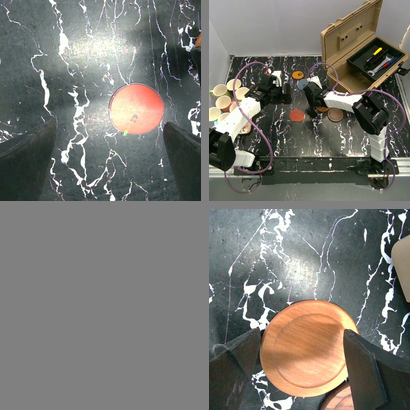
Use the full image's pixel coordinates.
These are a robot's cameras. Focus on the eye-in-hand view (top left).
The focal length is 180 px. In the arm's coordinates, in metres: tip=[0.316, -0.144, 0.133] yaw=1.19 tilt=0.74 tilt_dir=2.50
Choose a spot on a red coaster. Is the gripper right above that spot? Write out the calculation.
Red coaster: at (136, 109)
Spot straight below the gripper: (91, 101)
Offset right in the picture ≈ 0.068 m
Offset up in the picture ≈ -0.015 m
Picture right, in the arm's axes = (cos(yaw), sin(yaw)) = (cos(1.19), sin(1.19)) = (0.372, 0.928)
Picture up, in the arm's axes = (-sin(yaw), cos(yaw)) = (-0.928, 0.372)
Move = offset right × picture right + offset up × picture up = 0.068 × (0.372, 0.928) + (-0.015) × (-0.928, 0.372) = (0.039, 0.058) m
Target = tip + move = (0.316, -0.144) + (0.039, 0.058) = (0.355, -0.086) m
Length of the move = √(0.039² + 0.058²) = 0.070 m
Lined up (within 0.02 m)? 0.070 ≥ 0.02, so no
